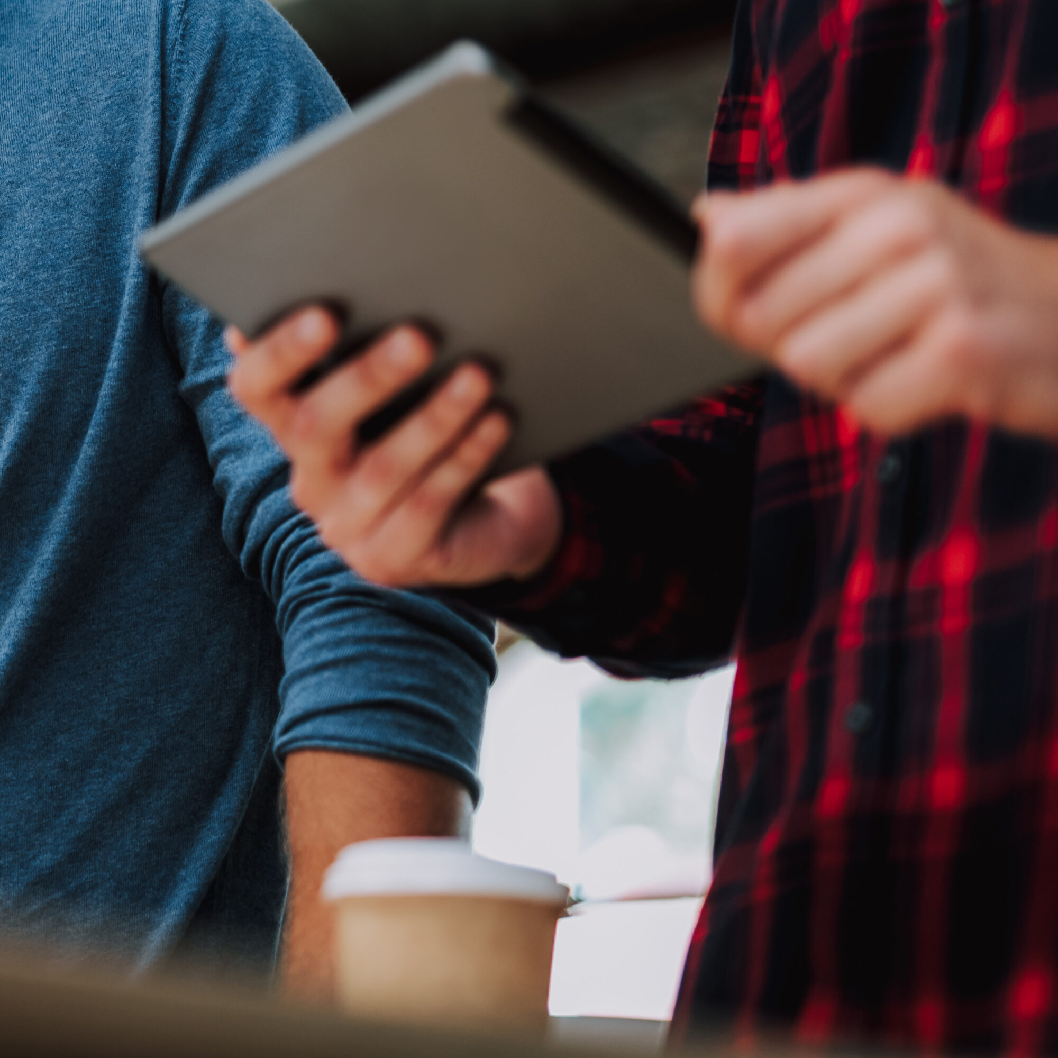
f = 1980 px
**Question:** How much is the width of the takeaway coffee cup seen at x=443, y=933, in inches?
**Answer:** 3 in

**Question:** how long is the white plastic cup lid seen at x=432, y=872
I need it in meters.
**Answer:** 0.09 m

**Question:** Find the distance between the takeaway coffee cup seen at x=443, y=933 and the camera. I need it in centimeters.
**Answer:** 71 cm

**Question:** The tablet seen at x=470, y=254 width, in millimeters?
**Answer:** 156 mm

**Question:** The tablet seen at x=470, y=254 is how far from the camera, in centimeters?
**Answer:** 82 cm

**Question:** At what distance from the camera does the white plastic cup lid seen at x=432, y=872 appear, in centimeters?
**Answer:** 71 cm

